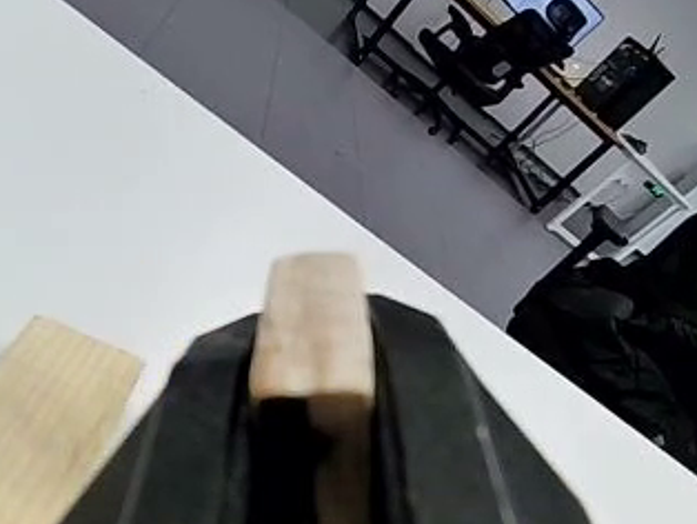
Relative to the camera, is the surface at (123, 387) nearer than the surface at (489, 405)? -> Nope
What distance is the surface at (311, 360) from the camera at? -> About 2.8 inches
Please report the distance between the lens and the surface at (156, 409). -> About 2.7 inches
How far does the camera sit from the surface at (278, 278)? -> About 3.5 inches
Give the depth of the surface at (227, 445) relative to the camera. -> About 2.5 inches
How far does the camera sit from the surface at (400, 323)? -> About 3.2 inches
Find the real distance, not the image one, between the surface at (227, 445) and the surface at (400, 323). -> About 1.1 inches
